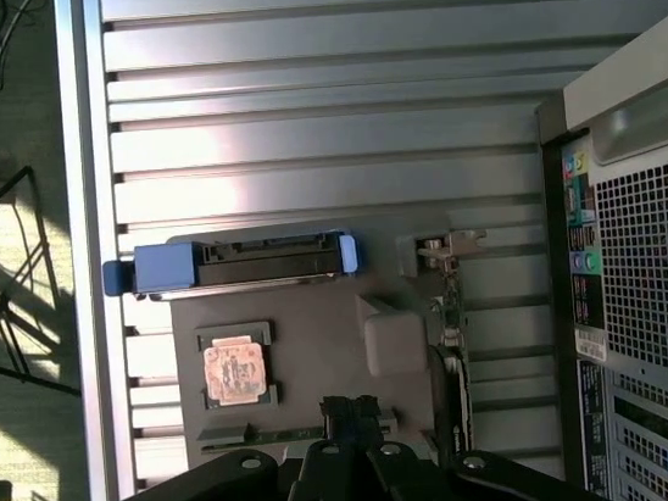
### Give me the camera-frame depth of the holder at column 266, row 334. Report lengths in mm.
352 mm.

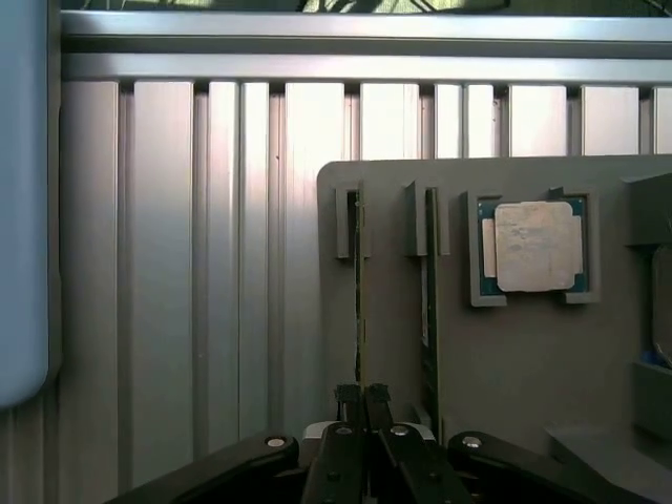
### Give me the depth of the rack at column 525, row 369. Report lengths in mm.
212 mm.

